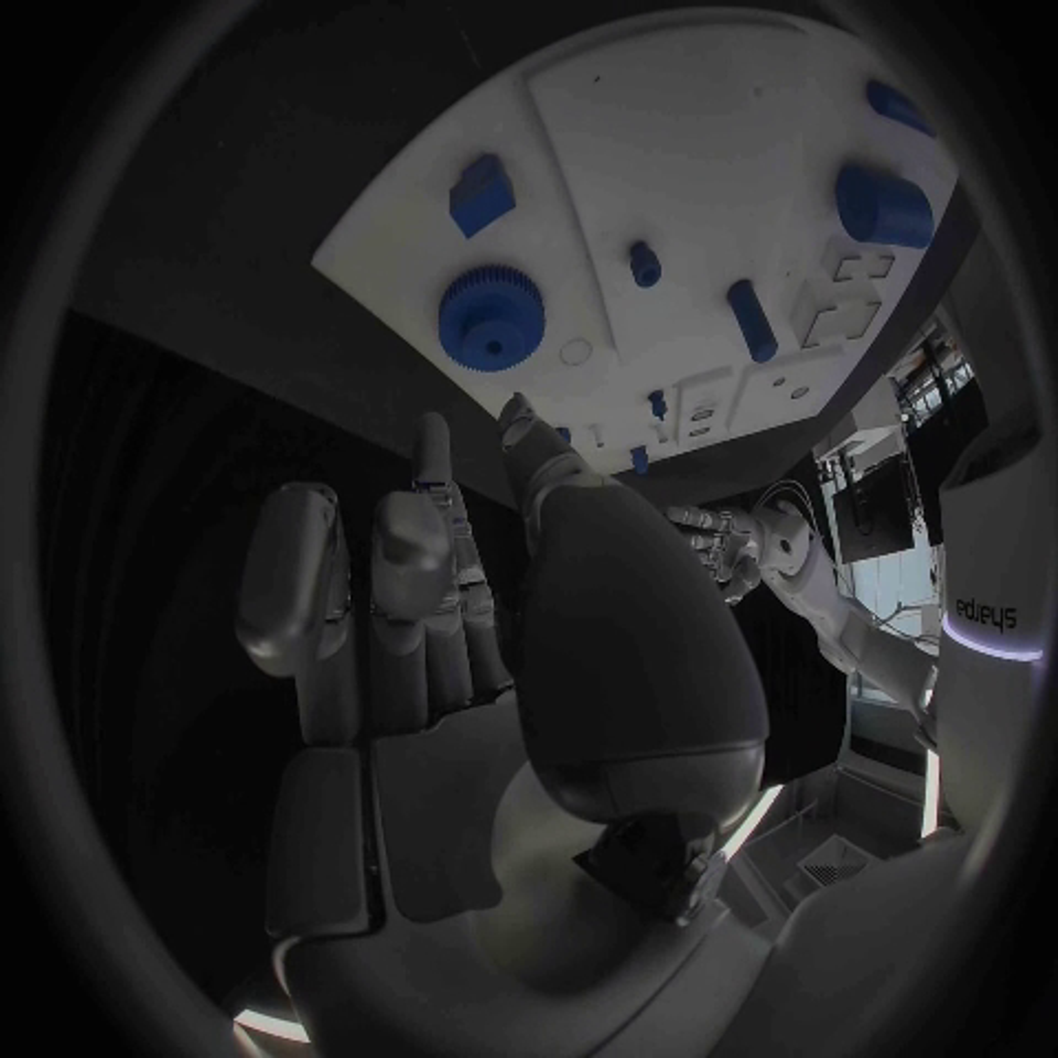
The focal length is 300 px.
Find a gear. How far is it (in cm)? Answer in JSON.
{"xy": [492, 316], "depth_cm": 13.5}
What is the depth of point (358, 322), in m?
0.147
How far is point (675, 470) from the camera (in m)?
0.433
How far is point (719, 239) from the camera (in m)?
0.099
